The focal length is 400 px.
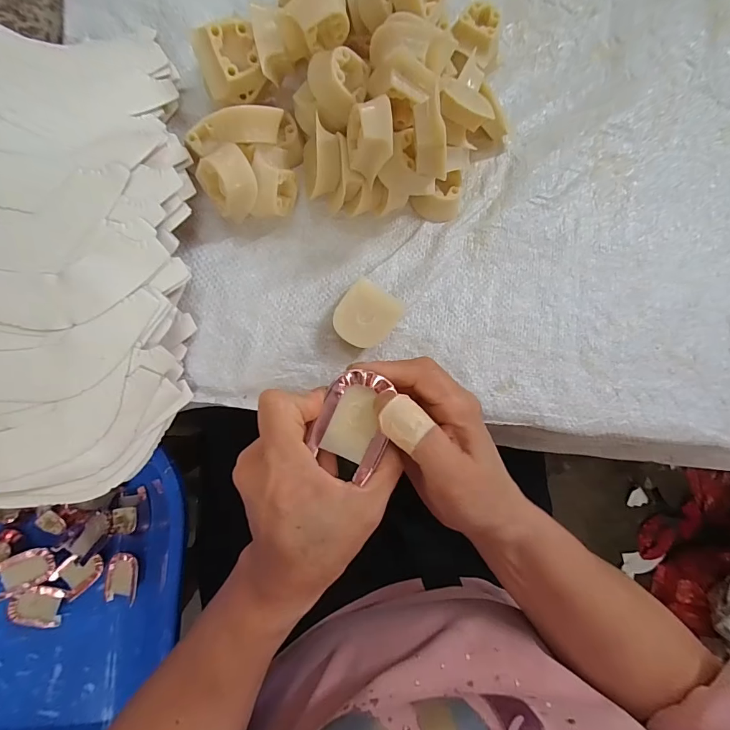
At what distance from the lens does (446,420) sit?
0.209m

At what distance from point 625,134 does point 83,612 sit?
2.412 ft

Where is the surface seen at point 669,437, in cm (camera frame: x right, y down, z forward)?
(23.6, 5.6, 30.8)

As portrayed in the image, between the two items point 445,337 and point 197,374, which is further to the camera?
point 445,337

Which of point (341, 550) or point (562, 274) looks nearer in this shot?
point (341, 550)

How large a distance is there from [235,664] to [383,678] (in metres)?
0.082

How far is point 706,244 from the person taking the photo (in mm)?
335

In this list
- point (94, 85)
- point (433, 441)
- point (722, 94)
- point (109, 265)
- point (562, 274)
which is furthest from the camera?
point (722, 94)

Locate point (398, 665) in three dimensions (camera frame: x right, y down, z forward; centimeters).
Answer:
(2.0, 17.5, 23.1)

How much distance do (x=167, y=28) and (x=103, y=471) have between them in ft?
1.050

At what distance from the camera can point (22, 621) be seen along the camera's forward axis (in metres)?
0.438

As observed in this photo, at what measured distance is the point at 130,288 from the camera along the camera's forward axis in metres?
0.234

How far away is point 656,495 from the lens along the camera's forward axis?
1068mm

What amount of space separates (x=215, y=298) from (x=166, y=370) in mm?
59

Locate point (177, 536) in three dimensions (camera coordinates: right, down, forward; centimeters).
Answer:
(-15.7, 14.4, 33.4)

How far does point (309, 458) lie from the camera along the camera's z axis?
0.186 metres

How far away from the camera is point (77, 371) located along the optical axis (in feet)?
0.754

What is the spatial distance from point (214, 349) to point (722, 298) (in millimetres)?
406

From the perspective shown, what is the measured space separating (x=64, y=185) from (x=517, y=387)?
31.8 cm

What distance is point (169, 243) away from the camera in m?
0.247

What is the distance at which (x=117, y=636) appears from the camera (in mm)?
465

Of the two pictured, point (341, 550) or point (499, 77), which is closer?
point (341, 550)

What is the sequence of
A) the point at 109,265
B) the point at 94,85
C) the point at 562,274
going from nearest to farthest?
1. the point at 109,265
2. the point at 94,85
3. the point at 562,274
